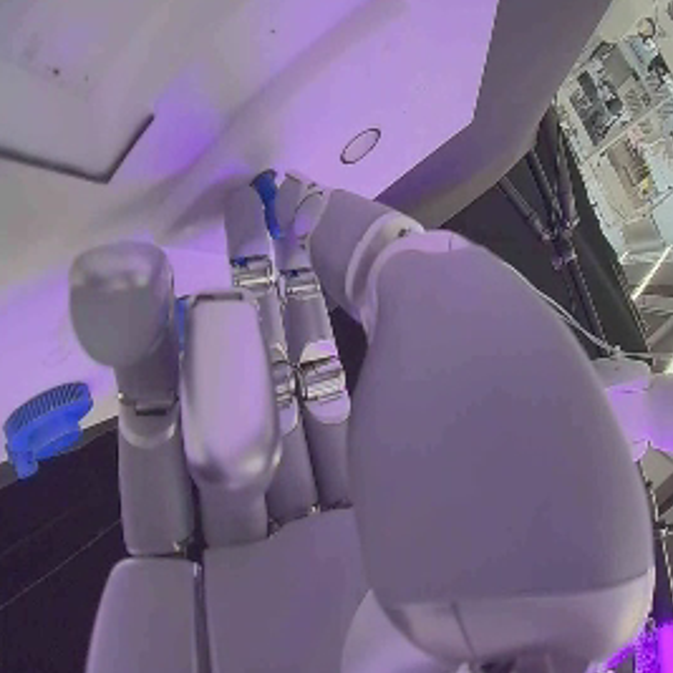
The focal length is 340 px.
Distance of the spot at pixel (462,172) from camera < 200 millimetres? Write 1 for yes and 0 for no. 0
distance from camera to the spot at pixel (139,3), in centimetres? 3.8 centimetres
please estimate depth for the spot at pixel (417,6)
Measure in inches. 3.6 inches
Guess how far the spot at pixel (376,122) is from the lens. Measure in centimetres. 15.0 centimetres
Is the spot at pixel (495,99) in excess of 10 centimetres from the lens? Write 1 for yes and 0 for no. 1
